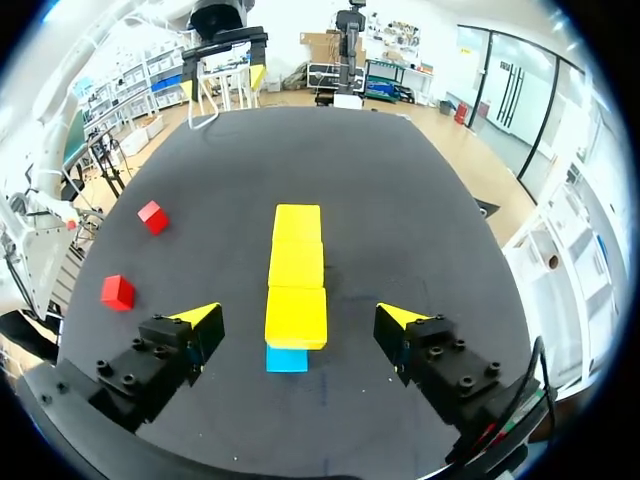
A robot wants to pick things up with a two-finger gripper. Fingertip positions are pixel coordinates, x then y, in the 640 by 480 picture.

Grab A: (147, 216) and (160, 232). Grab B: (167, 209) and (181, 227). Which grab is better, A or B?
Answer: A

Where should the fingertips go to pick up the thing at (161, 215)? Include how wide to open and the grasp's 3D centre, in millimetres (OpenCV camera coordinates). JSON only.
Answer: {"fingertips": [[145, 232], [166, 211]], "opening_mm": 45, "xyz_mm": [-214, -16, 242]}

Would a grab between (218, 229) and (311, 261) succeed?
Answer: No

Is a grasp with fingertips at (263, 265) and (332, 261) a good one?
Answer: Yes

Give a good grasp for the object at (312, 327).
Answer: [[260, 282], [336, 283]]

